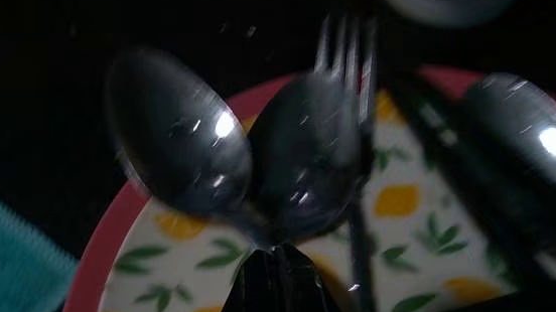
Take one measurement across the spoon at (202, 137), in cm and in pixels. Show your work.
Physical size ≈ 3.6 cm
Edge pixels: (155, 195), (228, 106)
Apparent size = sqrt((228 - 155)^2 + (195 - 106)^2) = 115 px
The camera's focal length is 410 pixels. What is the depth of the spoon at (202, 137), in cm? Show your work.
Depth = focal length * physical size / apparent size = 410 * 3.6 / 115 = 12.8 cm
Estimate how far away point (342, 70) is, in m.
0.158
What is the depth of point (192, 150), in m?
0.126
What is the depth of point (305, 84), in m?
0.139
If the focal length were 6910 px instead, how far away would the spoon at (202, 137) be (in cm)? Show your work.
Depth = focal length * physical size / apparent size = 6910 * 3.6 / 115 = 216.3 cm
